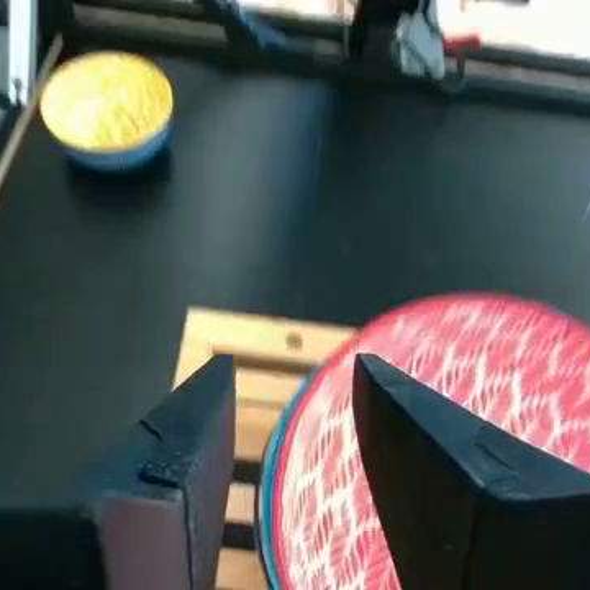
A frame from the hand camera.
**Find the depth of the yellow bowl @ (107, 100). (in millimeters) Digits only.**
510

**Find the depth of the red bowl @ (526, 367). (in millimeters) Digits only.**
162

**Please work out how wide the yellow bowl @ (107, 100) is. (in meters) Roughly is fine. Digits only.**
0.12

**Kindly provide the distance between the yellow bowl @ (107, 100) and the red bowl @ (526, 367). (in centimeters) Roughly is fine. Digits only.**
46

